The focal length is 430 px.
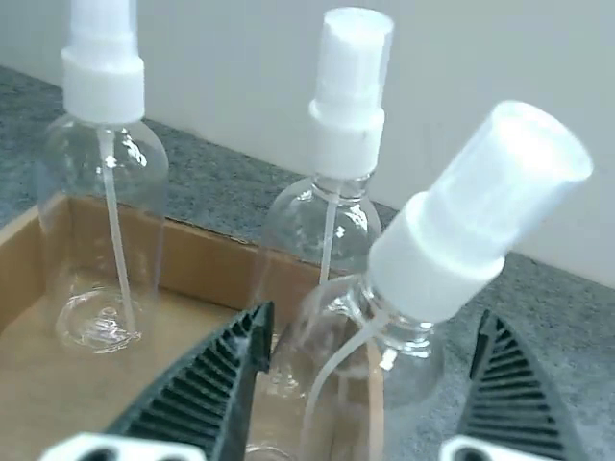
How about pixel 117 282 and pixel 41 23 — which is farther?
pixel 41 23

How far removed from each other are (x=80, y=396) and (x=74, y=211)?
7.1 centimetres

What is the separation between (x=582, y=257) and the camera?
349mm

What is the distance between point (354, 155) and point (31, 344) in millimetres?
151

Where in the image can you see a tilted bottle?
(452, 241)

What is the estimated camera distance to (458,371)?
0.230 metres

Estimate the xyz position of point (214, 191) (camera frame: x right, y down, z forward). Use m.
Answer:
(-0.073, -0.028, 0.305)

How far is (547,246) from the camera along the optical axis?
0.350 meters

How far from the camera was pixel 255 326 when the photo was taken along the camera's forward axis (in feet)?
0.361

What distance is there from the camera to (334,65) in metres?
0.110

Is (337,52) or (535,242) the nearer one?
(337,52)

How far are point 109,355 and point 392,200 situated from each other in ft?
0.806

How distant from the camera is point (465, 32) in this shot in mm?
288

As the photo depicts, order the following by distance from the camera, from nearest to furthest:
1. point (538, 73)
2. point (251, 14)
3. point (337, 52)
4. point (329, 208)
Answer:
point (337, 52), point (329, 208), point (538, 73), point (251, 14)

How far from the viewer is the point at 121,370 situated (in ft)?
0.579

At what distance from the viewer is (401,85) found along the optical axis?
1.032ft

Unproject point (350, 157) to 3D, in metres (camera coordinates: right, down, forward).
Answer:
(0.009, -0.021, 0.122)

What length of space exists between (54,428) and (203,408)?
0.328 ft
